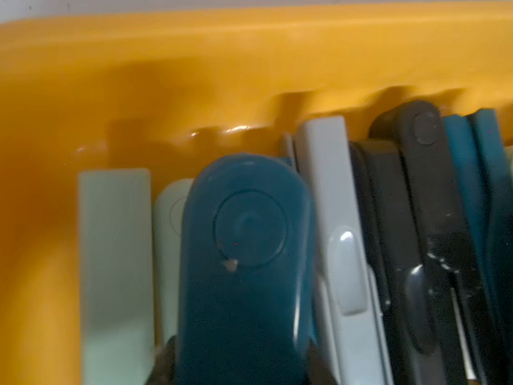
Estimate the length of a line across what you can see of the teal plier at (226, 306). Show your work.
True span ~ 3.3 cm
Opposite edges: (179, 306), (312, 308)
Span in pixels = sqrt((312 - 179)**2 + (308 - 306)**2) = 133 px
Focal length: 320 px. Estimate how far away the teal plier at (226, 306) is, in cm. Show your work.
Depth = focal length * true span / span in pixels = 320 * 3.3 / 133 = 7.9 cm
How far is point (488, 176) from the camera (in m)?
0.17
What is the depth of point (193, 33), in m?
0.10
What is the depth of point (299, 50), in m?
0.12
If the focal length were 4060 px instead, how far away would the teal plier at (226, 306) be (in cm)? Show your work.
Depth = focal length * true span / span in pixels = 4060 * 3.3 / 133 = 100.7 cm
